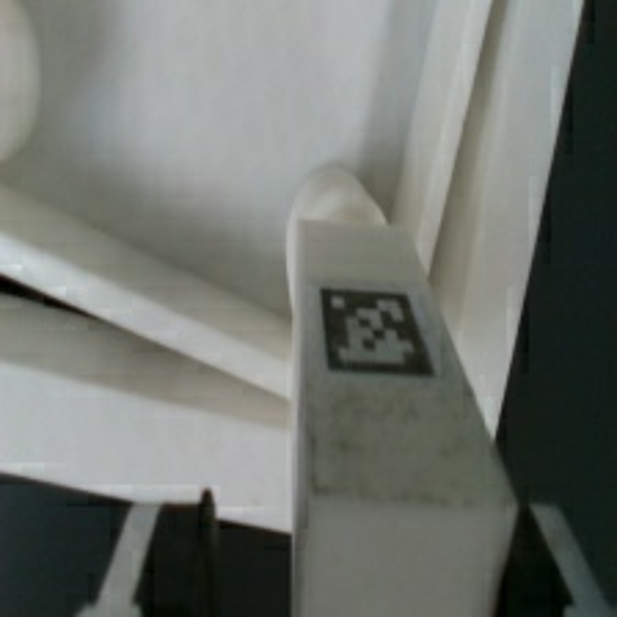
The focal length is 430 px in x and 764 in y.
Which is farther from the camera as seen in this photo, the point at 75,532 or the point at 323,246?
the point at 75,532

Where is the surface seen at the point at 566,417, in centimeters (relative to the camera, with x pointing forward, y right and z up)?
(18.2, 10.5, -2.7)

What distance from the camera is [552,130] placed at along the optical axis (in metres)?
0.131

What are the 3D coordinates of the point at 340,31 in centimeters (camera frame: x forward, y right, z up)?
(14.4, 0.9, 5.1)

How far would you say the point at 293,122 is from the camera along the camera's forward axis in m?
0.147

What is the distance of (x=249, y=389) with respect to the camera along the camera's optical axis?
137mm

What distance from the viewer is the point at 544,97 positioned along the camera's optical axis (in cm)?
13.0

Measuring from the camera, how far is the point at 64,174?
0.140 m

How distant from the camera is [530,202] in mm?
134

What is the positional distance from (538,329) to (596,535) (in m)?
0.068

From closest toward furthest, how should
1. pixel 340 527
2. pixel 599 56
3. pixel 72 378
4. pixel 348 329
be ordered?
pixel 340 527
pixel 348 329
pixel 72 378
pixel 599 56

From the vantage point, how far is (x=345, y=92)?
147 millimetres

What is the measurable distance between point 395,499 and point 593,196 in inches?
5.88

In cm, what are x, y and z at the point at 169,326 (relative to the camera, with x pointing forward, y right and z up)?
(12.5, -4.1, -0.4)

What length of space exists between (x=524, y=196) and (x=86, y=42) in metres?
0.137

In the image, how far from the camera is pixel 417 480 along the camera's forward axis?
0.202 feet

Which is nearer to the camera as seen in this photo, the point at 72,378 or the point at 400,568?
the point at 400,568

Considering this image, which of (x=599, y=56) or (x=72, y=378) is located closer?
(x=72, y=378)

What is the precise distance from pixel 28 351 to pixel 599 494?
8.69 inches

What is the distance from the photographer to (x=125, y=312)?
12.2 centimetres

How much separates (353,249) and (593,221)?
0.382ft

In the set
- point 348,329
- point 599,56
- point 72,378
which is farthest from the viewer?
point 599,56

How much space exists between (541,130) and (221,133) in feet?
0.327
